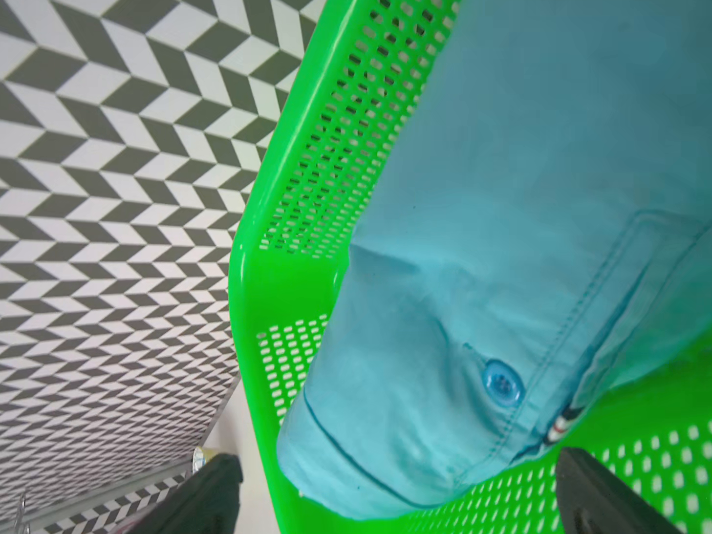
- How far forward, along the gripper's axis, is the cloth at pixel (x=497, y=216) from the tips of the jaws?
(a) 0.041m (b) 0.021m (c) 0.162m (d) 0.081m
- (a) 0.041m
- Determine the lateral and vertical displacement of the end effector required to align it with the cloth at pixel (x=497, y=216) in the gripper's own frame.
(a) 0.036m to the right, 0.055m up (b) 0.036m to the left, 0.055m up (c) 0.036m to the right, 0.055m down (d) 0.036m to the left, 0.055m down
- (a) 0.036m to the right, 0.055m up
